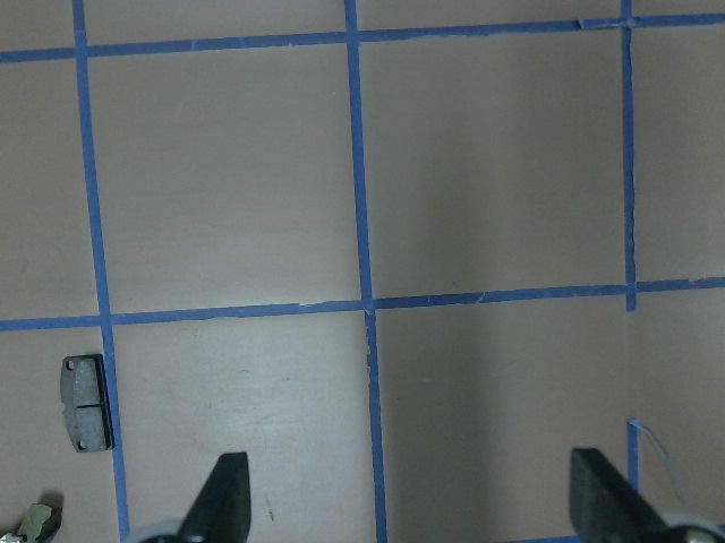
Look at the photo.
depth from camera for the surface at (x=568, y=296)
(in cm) 48.4 cm from the camera.
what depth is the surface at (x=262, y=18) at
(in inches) About 18.2 in.
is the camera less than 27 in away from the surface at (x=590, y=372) yes
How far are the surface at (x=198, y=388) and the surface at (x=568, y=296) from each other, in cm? I'd say 35.2 cm.
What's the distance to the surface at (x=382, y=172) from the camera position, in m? I'd say 0.473 m.
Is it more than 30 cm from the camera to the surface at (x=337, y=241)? yes
